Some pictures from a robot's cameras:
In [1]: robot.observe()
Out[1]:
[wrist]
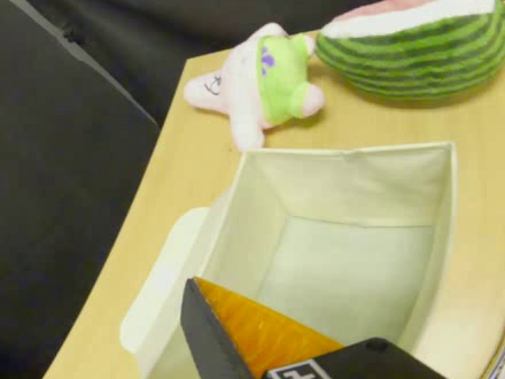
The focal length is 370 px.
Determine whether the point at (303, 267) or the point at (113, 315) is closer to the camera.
the point at (303, 267)
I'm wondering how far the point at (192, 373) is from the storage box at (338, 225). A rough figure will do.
25 cm
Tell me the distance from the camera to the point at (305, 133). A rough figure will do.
56 cm
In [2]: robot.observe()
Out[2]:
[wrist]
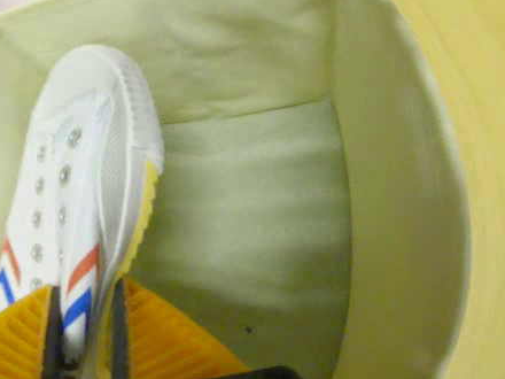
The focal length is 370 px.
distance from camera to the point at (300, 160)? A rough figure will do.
28 cm
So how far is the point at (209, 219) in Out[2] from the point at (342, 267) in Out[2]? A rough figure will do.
11 cm
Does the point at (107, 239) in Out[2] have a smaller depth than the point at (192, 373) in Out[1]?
yes
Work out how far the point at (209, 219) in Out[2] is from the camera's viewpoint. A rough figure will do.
27 cm
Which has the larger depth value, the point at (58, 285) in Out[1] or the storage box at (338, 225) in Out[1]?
the point at (58, 285) in Out[1]
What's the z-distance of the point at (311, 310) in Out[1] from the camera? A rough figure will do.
41 cm
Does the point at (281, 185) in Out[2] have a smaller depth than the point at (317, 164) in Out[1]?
yes
